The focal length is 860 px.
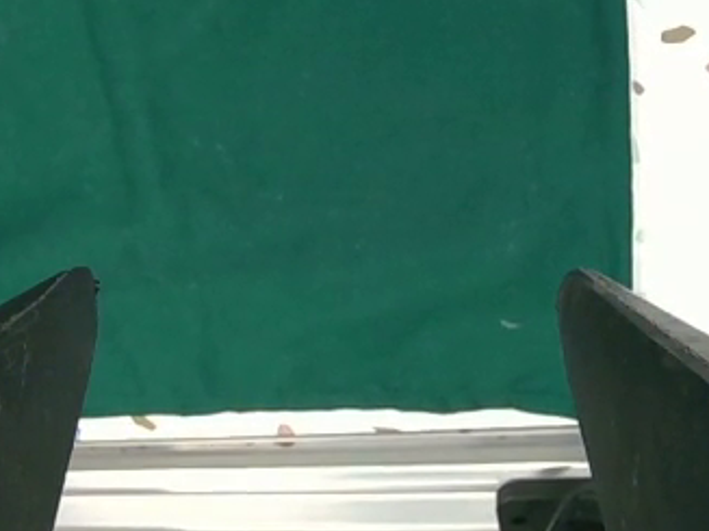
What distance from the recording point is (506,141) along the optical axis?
297 millimetres

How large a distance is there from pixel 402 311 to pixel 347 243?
37mm

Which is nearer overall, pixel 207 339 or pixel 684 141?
pixel 684 141

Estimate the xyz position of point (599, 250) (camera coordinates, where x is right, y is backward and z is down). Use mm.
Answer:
(89, -314, -6)

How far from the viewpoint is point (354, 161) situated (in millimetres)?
310

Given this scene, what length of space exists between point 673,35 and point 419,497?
0.242 m

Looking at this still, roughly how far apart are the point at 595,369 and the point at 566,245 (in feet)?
0.626

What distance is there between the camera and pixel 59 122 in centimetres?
31.8

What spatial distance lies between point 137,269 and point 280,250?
6.3 cm

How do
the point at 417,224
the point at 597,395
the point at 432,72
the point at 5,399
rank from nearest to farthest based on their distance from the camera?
the point at 5,399 < the point at 597,395 < the point at 432,72 < the point at 417,224

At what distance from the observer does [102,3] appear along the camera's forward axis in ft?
0.944

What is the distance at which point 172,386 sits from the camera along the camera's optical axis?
39.0 cm

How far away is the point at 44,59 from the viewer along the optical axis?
30.4cm

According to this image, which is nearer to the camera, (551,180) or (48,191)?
(551,180)

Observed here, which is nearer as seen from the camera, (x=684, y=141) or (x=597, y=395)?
(x=597, y=395)

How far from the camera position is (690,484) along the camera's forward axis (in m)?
0.098

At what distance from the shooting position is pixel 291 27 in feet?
0.930

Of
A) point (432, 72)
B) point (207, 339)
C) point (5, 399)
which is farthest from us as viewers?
point (207, 339)

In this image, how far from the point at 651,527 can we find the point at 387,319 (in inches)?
9.46

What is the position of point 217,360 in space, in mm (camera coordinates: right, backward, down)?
(-60, -377, 41)

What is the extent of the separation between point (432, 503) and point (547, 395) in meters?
0.092

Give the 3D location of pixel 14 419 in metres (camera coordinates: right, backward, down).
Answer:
(-0.044, -0.112, 0.020)

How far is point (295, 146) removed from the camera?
0.310 m
